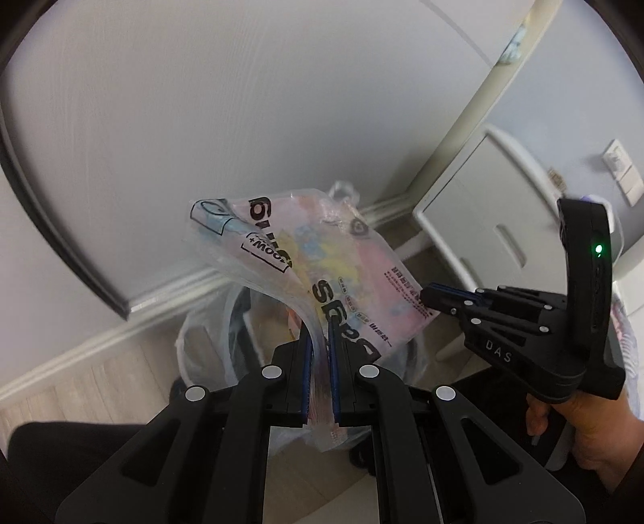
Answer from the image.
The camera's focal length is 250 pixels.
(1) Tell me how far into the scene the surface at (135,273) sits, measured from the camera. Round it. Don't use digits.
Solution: thirty-eight centimetres
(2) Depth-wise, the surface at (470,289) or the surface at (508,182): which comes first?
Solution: the surface at (508,182)
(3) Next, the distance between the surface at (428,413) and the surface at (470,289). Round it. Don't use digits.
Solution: fifty centimetres
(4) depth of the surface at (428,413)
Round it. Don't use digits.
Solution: six centimetres
